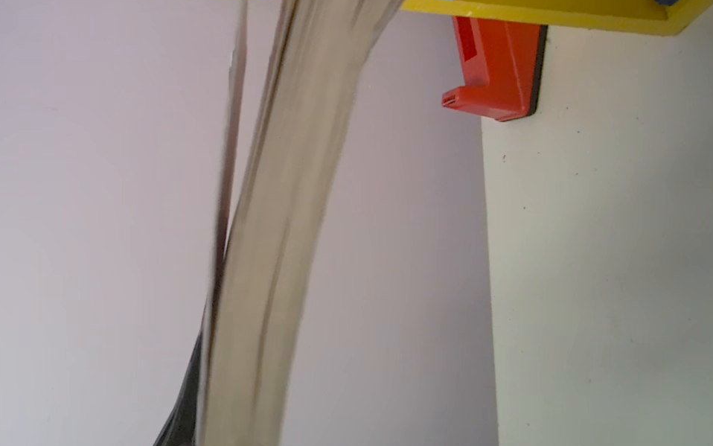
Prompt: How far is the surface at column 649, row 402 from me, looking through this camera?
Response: 13.6 inches

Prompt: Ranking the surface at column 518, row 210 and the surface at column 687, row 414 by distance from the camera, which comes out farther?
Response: the surface at column 518, row 210

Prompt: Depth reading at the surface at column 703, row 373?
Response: 12.4 inches

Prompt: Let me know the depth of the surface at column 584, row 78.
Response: 17.2 inches

